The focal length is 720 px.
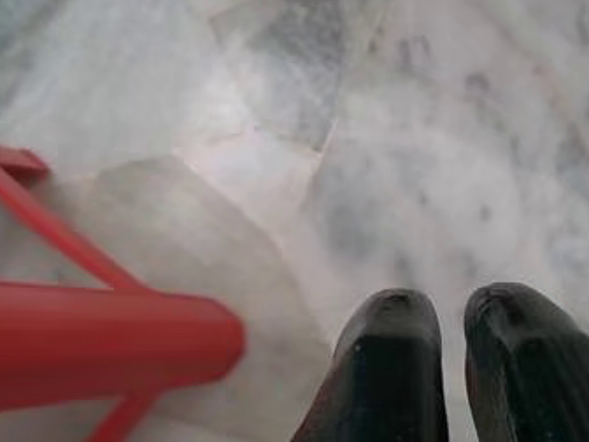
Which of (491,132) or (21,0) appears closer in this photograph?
(491,132)

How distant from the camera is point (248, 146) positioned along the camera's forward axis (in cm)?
75.8

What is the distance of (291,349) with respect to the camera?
71.2 cm

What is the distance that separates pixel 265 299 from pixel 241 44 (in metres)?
0.27

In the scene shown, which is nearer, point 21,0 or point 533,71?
point 533,71

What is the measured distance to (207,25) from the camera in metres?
0.80

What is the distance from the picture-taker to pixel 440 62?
2.343 feet

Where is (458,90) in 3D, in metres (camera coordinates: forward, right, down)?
(0.704, 0.164, -0.130)

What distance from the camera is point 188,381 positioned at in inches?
26.05

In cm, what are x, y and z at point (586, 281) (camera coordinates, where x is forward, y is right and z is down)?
(63.5, 27.3, 5.7)

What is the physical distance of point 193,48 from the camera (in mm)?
799

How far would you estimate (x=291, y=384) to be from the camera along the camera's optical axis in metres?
0.71

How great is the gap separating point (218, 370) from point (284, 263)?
0.12m

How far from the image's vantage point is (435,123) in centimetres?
70.4

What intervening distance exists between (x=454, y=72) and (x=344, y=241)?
0.20 metres

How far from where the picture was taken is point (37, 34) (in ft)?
2.84

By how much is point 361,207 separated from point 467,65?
6.99 inches

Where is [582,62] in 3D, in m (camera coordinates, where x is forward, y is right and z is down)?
(0.673, 0.282, -0.156)

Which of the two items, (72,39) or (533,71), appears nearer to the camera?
(533,71)

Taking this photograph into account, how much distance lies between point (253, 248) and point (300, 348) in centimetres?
11.3
